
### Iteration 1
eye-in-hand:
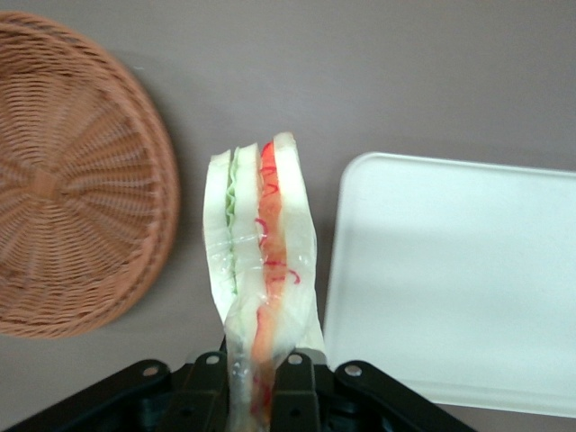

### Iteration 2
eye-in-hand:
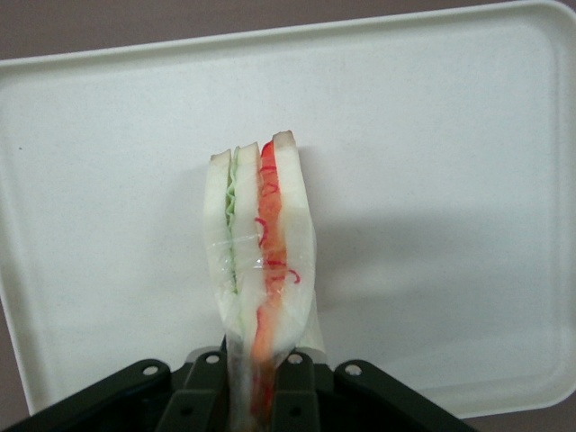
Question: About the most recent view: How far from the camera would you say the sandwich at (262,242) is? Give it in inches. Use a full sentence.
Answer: Measured from the camera, the sandwich at (262,242) is 5.4 inches away.

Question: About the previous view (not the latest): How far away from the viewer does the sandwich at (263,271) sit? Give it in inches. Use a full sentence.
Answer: The sandwich at (263,271) appears at a camera distance of 5.7 inches.

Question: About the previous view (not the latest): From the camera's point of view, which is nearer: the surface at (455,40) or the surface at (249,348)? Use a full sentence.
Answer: Comparing the surface at (455,40) and the surface at (249,348), the smaller distance from the camera belongs to the surface at (249,348).

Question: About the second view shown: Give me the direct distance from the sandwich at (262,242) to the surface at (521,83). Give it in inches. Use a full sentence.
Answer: The sandwich at (262,242) and the surface at (521,83) are 8.0 inches apart.

